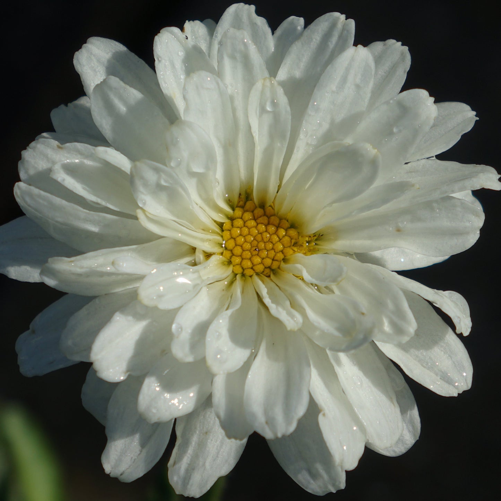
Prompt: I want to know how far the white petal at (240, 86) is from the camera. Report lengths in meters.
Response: 0.099 m

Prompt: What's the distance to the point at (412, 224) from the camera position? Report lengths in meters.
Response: 0.097 m

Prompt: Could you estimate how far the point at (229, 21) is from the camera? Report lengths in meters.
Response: 0.102 m

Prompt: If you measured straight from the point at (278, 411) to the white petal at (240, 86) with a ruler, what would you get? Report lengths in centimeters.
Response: 3.9 cm

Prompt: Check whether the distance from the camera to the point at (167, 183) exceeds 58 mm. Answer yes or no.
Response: yes

